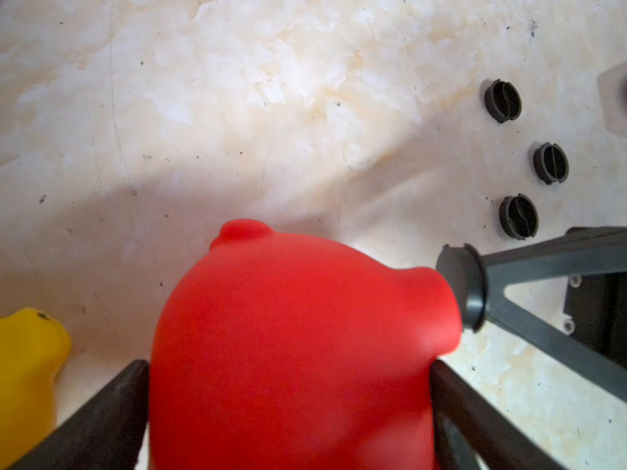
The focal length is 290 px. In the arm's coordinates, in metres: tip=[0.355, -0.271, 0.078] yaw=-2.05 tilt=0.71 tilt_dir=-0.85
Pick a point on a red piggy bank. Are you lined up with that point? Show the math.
Red piggy bank: pixel (301, 337)
Where the gripper would land if lowered straight down: (285, 375)
Gap right in the image: about -0.003 m
Gap up in the image: about 0.017 m
Image right, in the arm's axes = (cos(yaw), sin(yaw)) = (cos(-2.05), sin(-2.05)) = (-0.461, -0.887)
Image up, in the arm's axes = (-sin(yaw), cos(yaw)) = (0.887, -0.461)
Move = gap right * image right + gap up * image up = -0.003 * (-0.461, -0.887) + 0.017 * (0.887, -0.461) = (0.016, -0.005) m
Goal = tip + move = (0.355, -0.271) + (0.016, -0.005) = (0.371, -0.276) m
Length of the move = sqrt(0.016^2 + (-0.005)^2) = 0.017 m
Lined up (within 0.02 m)? 0.017 < 0.02, so yes
